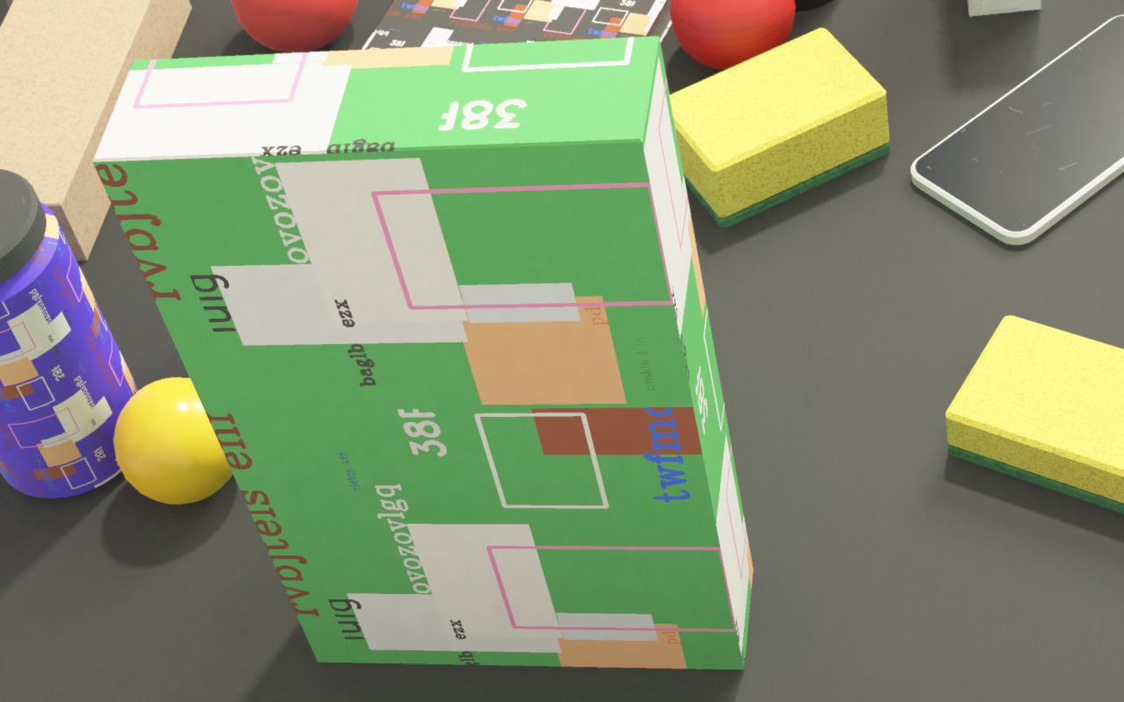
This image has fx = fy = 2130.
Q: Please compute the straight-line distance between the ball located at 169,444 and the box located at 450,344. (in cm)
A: about 24.1cm
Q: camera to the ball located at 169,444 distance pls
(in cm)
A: about 92.8cm
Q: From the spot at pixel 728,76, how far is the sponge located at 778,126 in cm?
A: about 4.6cm
